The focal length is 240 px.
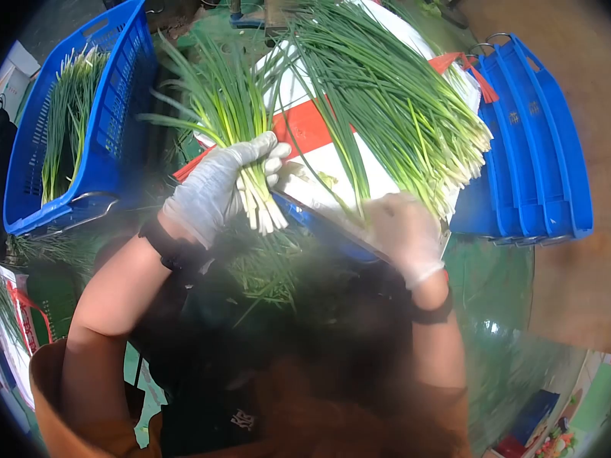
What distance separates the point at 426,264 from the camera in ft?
0.73

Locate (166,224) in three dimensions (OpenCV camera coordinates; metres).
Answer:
(-0.133, -0.004, 0.196)

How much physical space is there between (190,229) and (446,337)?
0.30 m

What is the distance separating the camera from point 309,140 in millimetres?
369

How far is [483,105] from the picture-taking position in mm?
487

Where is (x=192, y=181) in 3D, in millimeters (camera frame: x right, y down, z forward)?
(-108, -45, 202)

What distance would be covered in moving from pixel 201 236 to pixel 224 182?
5.5 cm

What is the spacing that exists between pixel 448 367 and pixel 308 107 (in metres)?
0.45

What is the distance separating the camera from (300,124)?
1.207 ft

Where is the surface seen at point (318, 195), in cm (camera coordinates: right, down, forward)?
(1.9, -4.9, 34.4)

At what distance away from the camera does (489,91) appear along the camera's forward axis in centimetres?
41.8

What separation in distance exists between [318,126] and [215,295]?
33.2 centimetres

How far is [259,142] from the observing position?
21.9 cm

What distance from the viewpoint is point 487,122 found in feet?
1.60

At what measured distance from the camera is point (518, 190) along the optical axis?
406mm

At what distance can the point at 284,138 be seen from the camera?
36.0 centimetres

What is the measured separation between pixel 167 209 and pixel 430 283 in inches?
10.78
